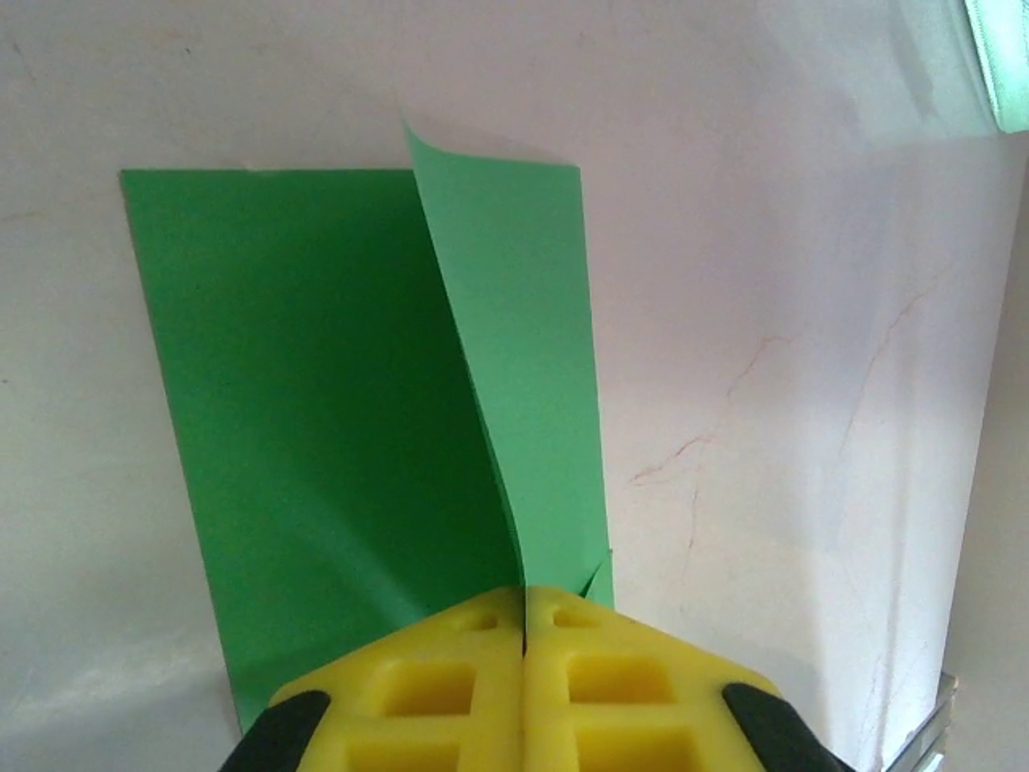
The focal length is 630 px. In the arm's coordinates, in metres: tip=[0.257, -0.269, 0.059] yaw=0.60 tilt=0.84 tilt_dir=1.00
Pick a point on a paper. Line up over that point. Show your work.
Paper: pixel (362, 483)
Spot straight below the gripper: (372, 543)
Error right in the picture ≈ -0.002 m
Error up in the picture ≈ 0.012 m
Picture right, in the arm's axes = (cos(yaw), sin(yaw)) = (cos(0.60), sin(0.60)) = (0.825, 0.565)
Picture up, in the arm's axes = (-sin(yaw), cos(yaw)) = (-0.565, 0.825)
Move = error right × picture right + error up × picture up = -0.002 × (0.825, 0.565) + 0.012 × (-0.565, 0.825) = (-0.008, 0.009) m
Target = tip + move = (0.257, -0.269) + (-0.008, 0.009) = (0.249, -0.260) m
Length of the move = √((-0.008)² + 0.009²) = 0.012 m
Lined up before moving (within 0.02 m)? 0.012 < 0.02, so yes
